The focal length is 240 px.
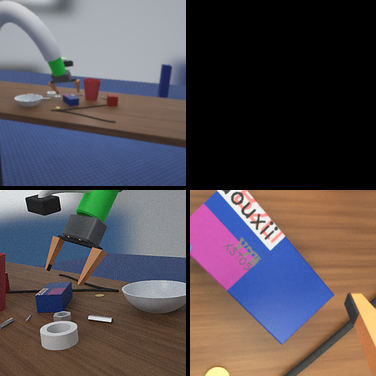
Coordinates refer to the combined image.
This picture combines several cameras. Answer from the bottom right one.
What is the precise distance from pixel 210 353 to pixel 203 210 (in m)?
0.11

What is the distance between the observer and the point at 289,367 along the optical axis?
203mm

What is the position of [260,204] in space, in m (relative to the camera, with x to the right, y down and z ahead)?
(-0.015, -0.055, 0.168)

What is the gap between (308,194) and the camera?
17.6 cm

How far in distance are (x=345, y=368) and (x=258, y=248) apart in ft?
0.47

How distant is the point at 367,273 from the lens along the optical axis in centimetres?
20.5

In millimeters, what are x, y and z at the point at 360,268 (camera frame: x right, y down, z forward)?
(62, -11, 202)

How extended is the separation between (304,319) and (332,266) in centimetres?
5.7

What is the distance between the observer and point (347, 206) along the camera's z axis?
0.19 m

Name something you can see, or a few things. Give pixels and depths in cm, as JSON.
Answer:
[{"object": "box", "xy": [253, 262], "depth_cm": 14.0}]

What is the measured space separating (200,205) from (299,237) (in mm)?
74

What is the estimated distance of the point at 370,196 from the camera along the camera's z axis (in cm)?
19.1

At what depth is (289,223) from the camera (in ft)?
0.58

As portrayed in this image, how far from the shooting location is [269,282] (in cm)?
14.6

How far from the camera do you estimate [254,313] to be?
147 millimetres
